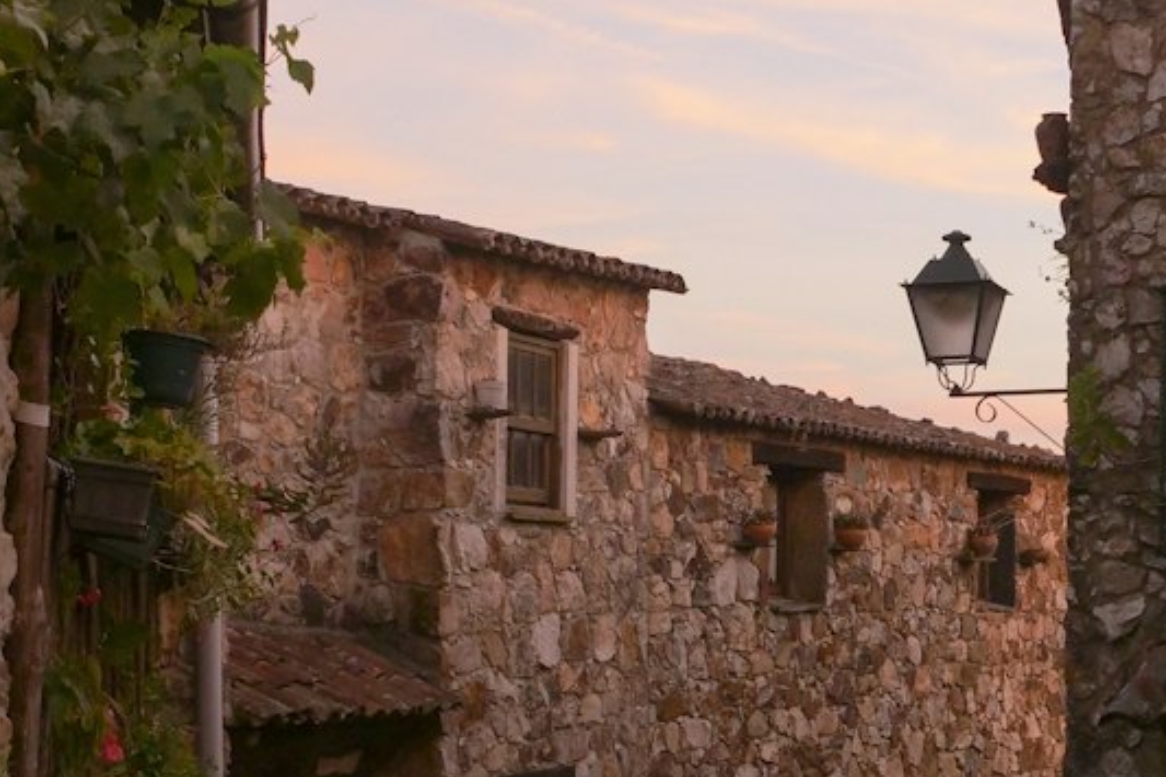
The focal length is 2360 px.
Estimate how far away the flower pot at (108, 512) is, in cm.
668.0
